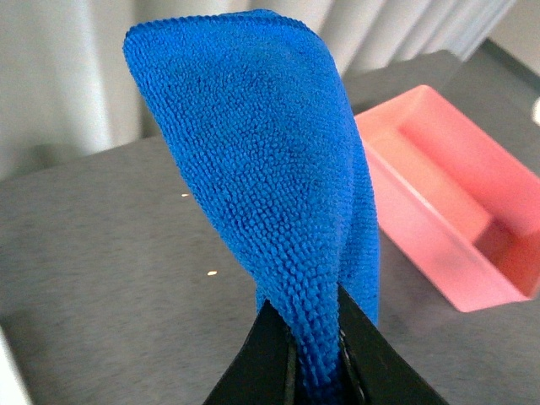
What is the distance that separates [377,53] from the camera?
0.72 m

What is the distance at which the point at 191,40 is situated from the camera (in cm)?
12.6

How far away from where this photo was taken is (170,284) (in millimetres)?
384

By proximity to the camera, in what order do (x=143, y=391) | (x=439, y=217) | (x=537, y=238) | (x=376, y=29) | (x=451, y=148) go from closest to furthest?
(x=143, y=391), (x=439, y=217), (x=537, y=238), (x=451, y=148), (x=376, y=29)

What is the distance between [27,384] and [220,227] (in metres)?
0.33

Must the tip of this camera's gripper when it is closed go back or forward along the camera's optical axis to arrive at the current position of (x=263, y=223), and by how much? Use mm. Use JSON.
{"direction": "back", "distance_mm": 19}

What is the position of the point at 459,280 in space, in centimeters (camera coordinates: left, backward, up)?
(-24.1, -42.6, -9.3)

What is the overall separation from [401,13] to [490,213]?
0.42 meters

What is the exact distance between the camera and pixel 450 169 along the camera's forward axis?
0.60m

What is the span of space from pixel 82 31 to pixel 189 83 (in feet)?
0.93

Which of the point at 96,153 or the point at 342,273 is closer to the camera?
the point at 342,273

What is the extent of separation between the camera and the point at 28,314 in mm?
330

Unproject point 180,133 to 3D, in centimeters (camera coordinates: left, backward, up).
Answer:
(2.8, -10.3, 2.3)

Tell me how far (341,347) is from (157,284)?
0.35 m

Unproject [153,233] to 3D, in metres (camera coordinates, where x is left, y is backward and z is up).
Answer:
(0.144, -0.417, -0.032)

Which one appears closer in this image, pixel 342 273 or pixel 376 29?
pixel 342 273

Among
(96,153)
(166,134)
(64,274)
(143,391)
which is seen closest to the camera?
(166,134)

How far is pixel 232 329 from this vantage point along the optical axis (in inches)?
14.68

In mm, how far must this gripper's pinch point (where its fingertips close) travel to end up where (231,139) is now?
47

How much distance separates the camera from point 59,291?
1.145 ft

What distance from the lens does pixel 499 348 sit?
44.1 centimetres

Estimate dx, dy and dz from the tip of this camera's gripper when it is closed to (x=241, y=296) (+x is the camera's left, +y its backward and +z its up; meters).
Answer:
(0.042, -0.296, -0.084)

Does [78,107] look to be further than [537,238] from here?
No

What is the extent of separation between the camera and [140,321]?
352 millimetres

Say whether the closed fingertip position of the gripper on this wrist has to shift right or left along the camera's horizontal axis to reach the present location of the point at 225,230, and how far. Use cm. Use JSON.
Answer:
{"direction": "left", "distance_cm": 2.0}

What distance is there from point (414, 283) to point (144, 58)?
0.45 m

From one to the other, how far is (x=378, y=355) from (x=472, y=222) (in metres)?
0.58
